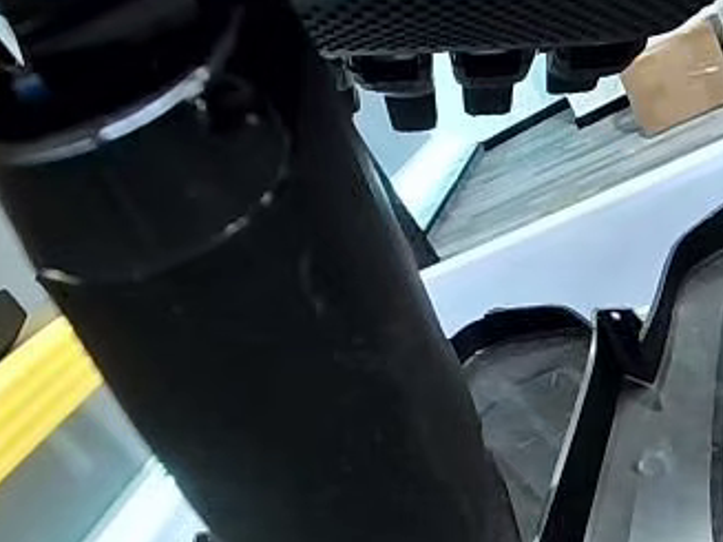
* **real distance the surface at x=374, y=538 to the surface at x=363, y=5:** 64 mm
* **the surface at x=460, y=523 range from camera:** 90 mm
* **the surface at x=368, y=359 depth estimate:** 78 mm
* **the surface at x=682, y=330 depth from viewpoint:** 317 mm
